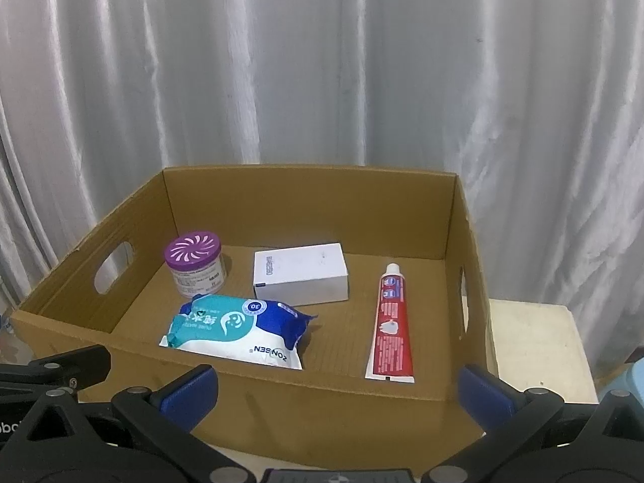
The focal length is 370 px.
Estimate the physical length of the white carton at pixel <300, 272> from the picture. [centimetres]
9.2 centimetres
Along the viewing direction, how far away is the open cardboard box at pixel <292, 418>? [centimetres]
19.4 centimetres
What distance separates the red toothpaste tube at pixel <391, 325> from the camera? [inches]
12.7 inches
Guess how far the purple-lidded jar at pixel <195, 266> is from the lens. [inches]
13.8 inches
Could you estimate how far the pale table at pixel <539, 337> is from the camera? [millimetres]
340 millimetres
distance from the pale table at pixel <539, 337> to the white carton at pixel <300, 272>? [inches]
9.8 inches
